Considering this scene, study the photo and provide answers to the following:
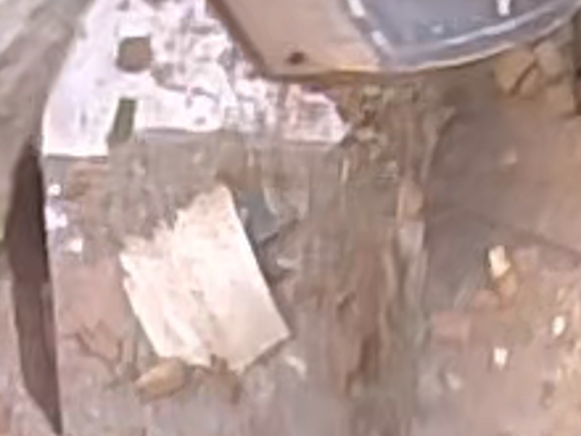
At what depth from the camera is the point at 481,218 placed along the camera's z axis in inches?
19.33

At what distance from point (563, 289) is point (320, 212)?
119mm

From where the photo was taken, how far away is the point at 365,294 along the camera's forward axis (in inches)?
22.45

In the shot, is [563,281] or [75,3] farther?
[563,281]

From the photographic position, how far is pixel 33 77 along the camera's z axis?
0.862 feet

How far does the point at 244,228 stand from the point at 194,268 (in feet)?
0.076

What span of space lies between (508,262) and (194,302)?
5.13 inches

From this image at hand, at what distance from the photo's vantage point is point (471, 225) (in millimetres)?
491

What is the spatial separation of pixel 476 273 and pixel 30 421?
18.4 cm

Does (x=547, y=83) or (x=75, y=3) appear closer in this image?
(x=75, y=3)

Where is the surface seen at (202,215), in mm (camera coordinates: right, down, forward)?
(-32, -1, 573)

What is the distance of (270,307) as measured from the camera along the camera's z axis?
0.566 metres

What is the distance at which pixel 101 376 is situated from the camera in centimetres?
57.1

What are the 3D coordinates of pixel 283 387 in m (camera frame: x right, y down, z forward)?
(-0.002, 0.060, 0.564)

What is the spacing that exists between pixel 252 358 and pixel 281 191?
0.201 feet

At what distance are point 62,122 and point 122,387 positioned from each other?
100 millimetres

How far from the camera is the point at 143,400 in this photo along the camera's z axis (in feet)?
1.863

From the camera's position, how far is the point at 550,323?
48.5 cm

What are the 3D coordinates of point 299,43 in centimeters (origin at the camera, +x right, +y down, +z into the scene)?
(0.2, -3.7, 33.1)

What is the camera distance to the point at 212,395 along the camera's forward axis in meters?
0.565
